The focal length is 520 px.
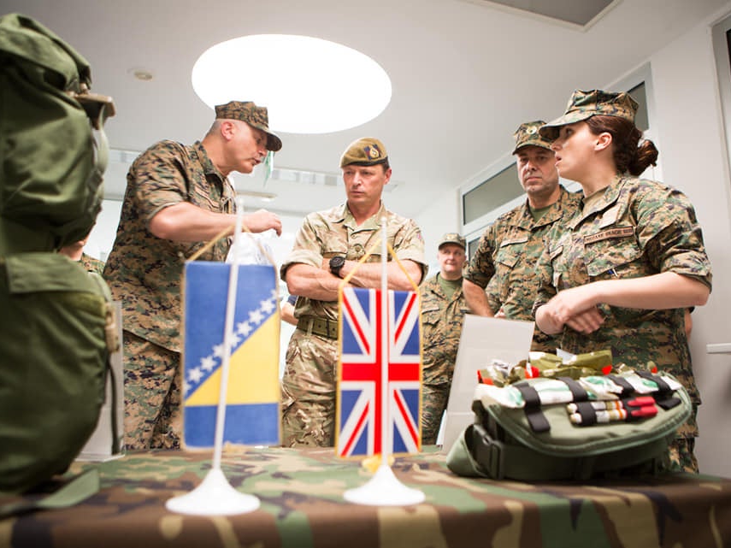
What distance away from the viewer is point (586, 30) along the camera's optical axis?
119 inches

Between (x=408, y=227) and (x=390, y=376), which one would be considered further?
(x=408, y=227)

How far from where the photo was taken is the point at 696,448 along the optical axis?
105 inches

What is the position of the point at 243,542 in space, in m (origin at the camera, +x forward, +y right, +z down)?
(0.55, -0.13, 0.28)

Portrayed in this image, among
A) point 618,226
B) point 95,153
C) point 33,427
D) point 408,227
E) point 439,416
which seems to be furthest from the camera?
point 439,416

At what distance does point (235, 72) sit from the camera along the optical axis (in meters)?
3.58

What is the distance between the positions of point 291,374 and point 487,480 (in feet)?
3.76

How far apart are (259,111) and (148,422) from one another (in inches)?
49.8

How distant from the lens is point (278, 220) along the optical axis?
1415 mm

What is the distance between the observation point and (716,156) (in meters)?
2.74

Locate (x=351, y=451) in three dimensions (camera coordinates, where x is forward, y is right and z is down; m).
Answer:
(0.73, -0.02, 0.25)

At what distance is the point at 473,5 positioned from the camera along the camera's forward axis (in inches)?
113

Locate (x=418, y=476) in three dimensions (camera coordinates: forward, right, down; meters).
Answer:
(0.86, 0.09, 0.33)

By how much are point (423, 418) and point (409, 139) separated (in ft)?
8.38

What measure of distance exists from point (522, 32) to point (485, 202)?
2.33 meters

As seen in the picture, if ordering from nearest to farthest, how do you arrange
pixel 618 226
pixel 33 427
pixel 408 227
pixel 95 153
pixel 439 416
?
pixel 33 427
pixel 95 153
pixel 618 226
pixel 408 227
pixel 439 416

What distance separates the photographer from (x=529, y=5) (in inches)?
113

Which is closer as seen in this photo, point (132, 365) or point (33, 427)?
point (33, 427)

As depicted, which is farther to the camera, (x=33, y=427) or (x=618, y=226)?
(x=618, y=226)

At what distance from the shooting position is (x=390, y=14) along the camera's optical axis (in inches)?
117

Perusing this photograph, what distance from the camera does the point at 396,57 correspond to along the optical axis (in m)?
3.38

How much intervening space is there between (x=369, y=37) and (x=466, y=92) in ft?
3.08

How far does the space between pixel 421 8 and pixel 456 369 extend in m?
2.43
